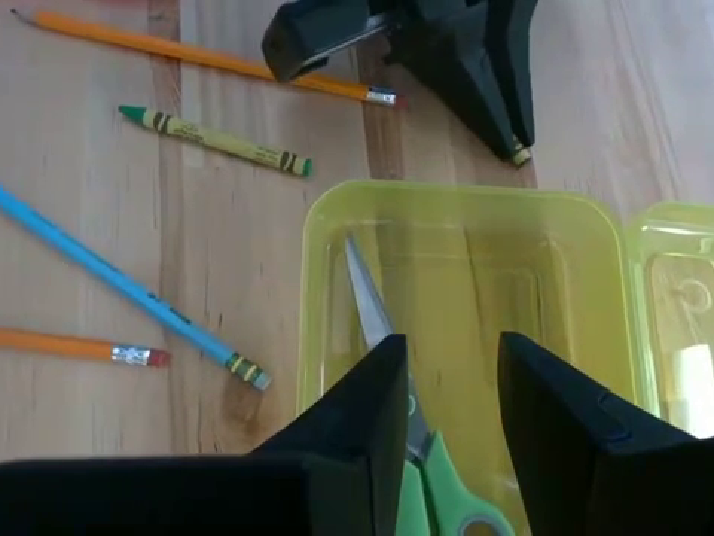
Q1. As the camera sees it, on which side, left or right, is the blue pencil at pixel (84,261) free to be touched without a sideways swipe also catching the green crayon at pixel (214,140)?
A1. left

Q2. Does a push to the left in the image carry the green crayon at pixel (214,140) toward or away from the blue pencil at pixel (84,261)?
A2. toward

